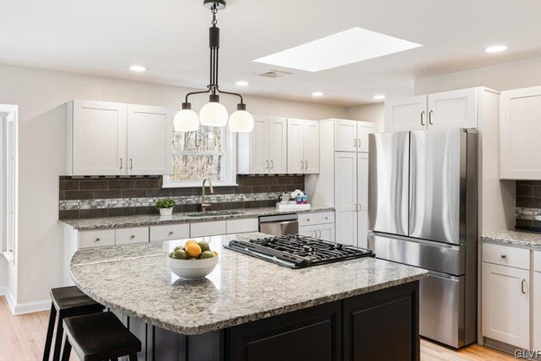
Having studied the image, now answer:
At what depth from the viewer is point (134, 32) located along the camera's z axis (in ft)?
10.2

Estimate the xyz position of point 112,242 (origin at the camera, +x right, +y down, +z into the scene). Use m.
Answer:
(-1.49, 0.59, 4.04)

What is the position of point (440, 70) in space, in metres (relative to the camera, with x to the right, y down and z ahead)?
(1.69, -1.09, 4.27)

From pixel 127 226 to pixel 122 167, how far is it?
0.67m

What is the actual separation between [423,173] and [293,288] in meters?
2.20

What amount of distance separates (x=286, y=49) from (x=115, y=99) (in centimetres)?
217

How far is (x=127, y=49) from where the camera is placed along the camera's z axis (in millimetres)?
3550

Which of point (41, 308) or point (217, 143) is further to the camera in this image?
point (217, 143)

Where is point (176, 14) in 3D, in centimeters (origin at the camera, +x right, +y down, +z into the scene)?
(-60, -106, 273)

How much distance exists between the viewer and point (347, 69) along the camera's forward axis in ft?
14.0

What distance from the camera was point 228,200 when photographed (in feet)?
18.2

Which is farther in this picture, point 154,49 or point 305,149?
point 305,149

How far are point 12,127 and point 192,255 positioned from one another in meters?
3.75

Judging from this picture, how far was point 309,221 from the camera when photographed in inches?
215

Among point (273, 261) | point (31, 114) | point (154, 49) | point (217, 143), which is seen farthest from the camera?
point (217, 143)

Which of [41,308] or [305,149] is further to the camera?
[305,149]

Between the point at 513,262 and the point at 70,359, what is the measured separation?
3491mm

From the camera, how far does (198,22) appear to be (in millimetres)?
2894

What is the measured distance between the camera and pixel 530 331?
330 cm

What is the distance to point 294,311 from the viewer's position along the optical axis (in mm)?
1792

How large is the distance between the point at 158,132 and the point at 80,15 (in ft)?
6.39

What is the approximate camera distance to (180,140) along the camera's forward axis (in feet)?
17.1

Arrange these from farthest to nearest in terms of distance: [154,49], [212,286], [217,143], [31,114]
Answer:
[217,143]
[31,114]
[154,49]
[212,286]
